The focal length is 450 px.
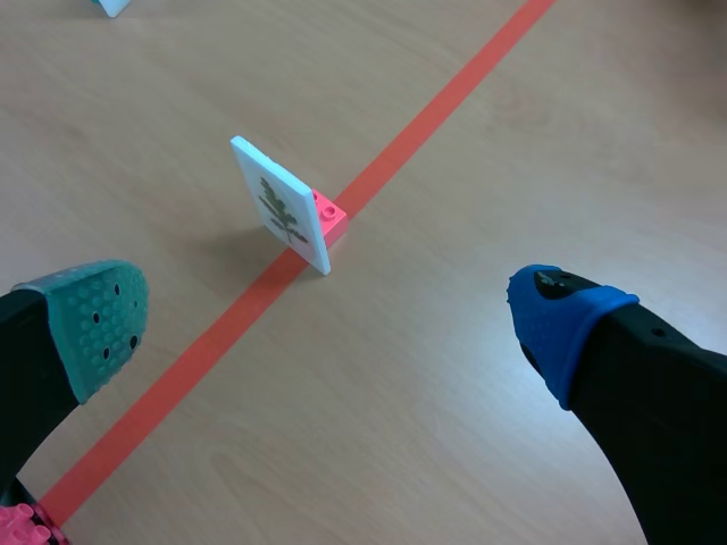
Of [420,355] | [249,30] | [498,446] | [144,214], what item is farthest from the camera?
[249,30]

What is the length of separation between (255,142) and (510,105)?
0.20m

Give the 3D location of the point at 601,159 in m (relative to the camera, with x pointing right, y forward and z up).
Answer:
(0.173, 0.330, 0.083)

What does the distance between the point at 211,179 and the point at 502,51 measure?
10.46 inches

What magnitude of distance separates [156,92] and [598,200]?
359mm

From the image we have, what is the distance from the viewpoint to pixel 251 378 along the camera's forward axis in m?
0.27

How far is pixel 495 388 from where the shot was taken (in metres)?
0.26

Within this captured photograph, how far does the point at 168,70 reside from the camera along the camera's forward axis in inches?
14.83

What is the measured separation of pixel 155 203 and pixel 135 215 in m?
0.02

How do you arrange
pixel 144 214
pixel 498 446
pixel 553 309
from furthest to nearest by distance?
pixel 144 214, pixel 498 446, pixel 553 309

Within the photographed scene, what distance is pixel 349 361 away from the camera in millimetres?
272

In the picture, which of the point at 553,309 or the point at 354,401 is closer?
the point at 553,309

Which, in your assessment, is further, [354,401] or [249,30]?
[249,30]

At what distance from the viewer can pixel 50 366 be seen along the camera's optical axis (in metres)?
0.09

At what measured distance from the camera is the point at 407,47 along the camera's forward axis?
38.3 centimetres

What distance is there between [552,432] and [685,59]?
337 mm

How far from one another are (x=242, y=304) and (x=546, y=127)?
10.38 inches

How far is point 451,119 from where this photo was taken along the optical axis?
0.35m

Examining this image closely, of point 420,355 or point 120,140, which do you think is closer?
point 420,355

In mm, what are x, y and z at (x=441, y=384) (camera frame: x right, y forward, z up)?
(42, 265, -68)

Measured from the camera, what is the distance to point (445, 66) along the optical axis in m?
0.37

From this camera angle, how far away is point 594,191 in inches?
12.56

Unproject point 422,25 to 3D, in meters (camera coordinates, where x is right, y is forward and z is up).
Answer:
(0.046, 0.394, 0.219)
